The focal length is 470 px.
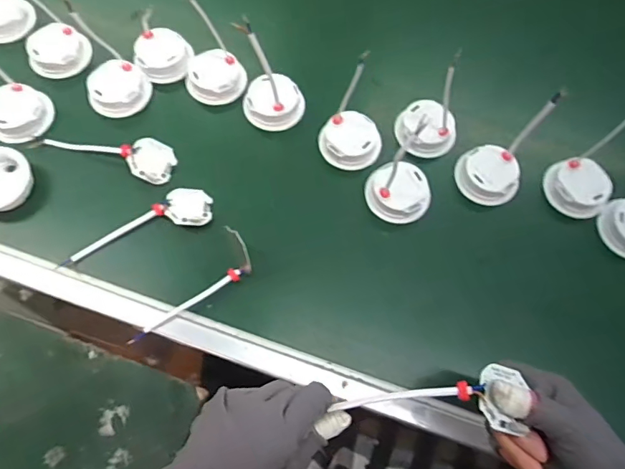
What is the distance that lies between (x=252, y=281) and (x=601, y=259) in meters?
0.419

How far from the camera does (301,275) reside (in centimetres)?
56.3

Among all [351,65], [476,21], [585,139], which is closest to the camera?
[585,139]

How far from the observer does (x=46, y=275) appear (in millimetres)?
491

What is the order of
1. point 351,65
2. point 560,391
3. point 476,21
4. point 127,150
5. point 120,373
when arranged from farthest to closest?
point 351,65
point 476,21
point 127,150
point 120,373
point 560,391

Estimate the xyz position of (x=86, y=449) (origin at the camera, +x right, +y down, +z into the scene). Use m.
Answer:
(-0.220, 0.210, 0.459)

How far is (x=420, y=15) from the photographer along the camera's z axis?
91.8cm

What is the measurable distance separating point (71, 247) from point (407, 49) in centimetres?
78.2

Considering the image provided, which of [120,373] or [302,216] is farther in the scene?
[302,216]

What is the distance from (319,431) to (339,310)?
21.9cm

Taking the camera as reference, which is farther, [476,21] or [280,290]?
[476,21]

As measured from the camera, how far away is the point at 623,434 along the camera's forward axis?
74.0cm

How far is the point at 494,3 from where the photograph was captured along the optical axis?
69.5cm

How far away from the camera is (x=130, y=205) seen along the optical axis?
540 mm

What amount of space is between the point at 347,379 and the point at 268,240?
7.88 inches

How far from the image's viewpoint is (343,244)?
0.542m

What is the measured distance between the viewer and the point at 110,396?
47.6 cm

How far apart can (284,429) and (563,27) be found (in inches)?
20.18

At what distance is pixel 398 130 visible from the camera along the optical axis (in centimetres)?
56.7

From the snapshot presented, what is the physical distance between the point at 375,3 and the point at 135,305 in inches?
34.03

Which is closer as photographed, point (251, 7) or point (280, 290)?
point (280, 290)

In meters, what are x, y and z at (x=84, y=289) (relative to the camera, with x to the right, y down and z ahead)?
(-0.236, 0.057, 0.490)

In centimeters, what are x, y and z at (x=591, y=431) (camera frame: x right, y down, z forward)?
(19.9, 14.1, 32.5)
